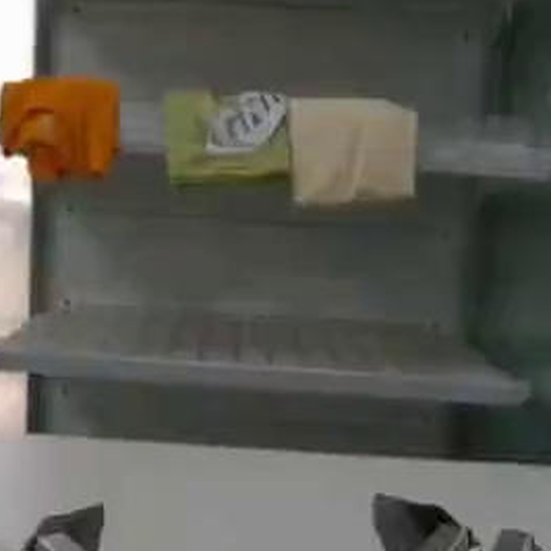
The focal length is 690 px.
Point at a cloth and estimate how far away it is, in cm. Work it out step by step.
Position in the image: (351, 133)
Opposite edges: (293, 152), (415, 152)
Size in pixels = 415 - 293 = 122 px
Physical size ≈ 18.7 cm
Distance = focal length × physical size / size in pixels = 690 × 18.7 / 122 = 105.8 cm
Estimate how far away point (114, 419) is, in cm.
152.6
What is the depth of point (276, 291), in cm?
147.7
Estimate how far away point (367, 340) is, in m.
1.336
